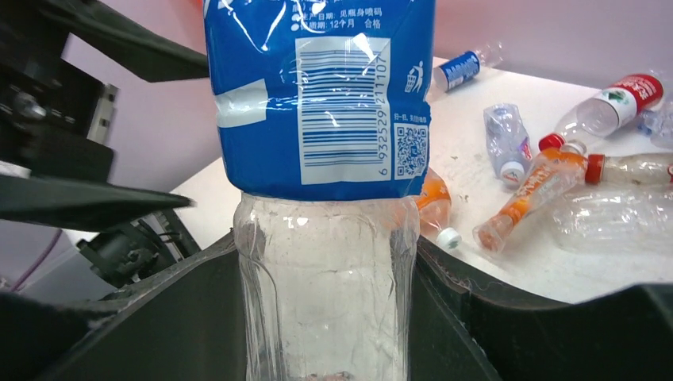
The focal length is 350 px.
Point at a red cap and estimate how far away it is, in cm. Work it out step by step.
Location: (597, 159)
Edges: (592, 184), (597, 154)
Apparent size = sqrt((597 - 592)**2 + (184 - 154)**2) = 30 px
True size ~ 4.1 cm
Depth = focal length * true size / apparent size = 350 * 4.1 / 30 = 47.8 cm
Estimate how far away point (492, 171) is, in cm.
55.1
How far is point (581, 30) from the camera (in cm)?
59.2
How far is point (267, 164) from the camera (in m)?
0.085
